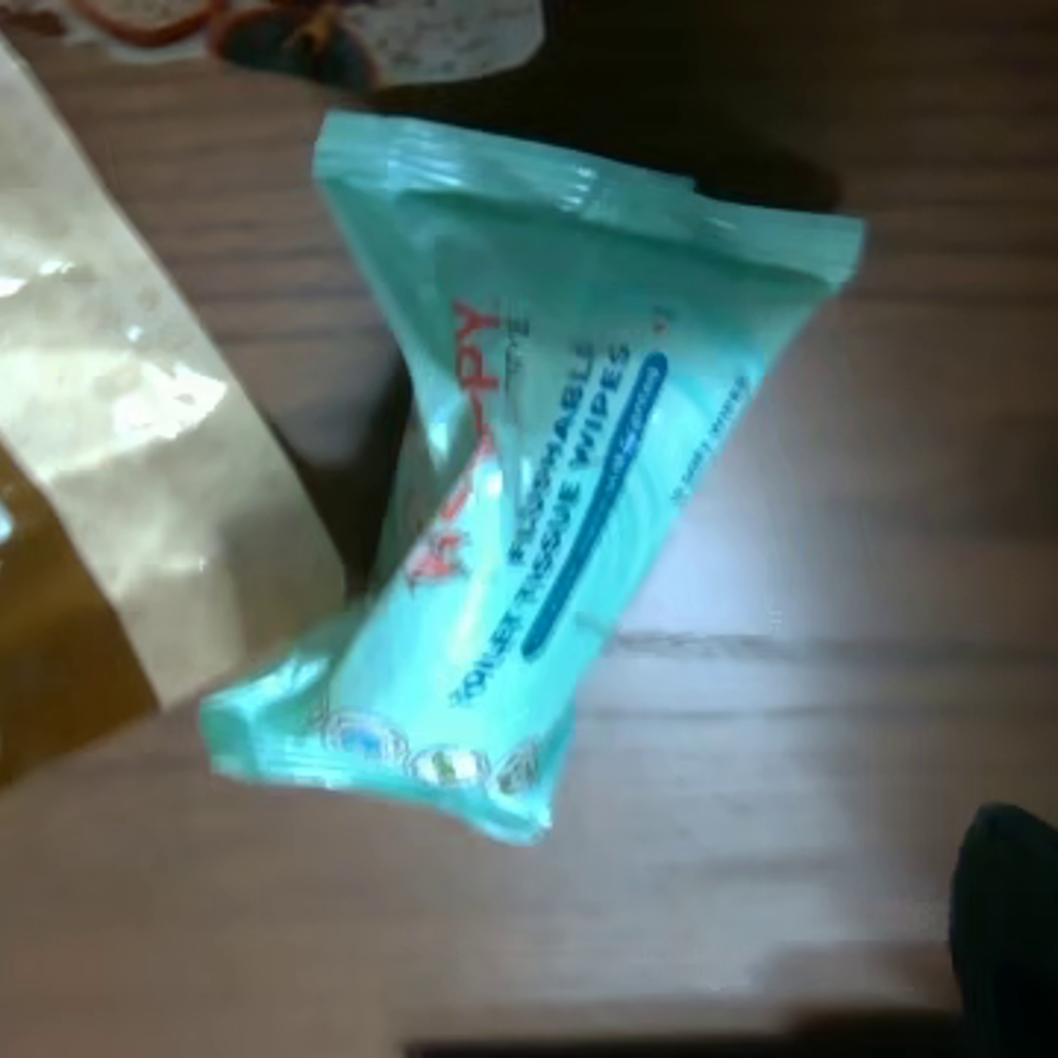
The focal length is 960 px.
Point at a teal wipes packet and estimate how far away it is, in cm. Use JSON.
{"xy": [536, 501], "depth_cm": 13.3}
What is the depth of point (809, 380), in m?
0.17
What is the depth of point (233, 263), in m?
0.17
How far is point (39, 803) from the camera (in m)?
0.23
